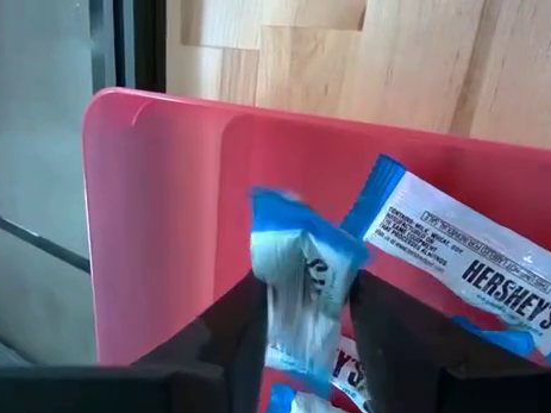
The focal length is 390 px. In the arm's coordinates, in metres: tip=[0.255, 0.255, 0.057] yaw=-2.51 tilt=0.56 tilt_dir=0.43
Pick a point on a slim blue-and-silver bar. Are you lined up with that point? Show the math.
Slim blue-and-silver bar: pixel (300, 280)
Going straight down, the gripper lands at: (310, 285)
Offset right in the image ≈ 0.003 m
Offset up in the image ≈ 0.008 m
Image right, in the arm's axes = (cos(yaw), sin(yaw)) = (cos(-2.51), sin(-2.51)) = (-0.807, -0.590)
Image up, in the arm's axes = (-sin(yaw), cos(yaw)) = (0.590, -0.807)
Move = offset right · image right + offset up · image up = 0.003 · (-0.807, -0.590) + 0.008 · (0.590, -0.807) = (0.002, -0.008) m
New position = tip + move = (0.255, 0.255) + (0.002, -0.008) = (0.257, 0.247) m
Distance to move = √(0.002² + (-0.008)²) = 0.008 m
Lined up (within 0.02 m)? 0.008 < 0.02, so yes
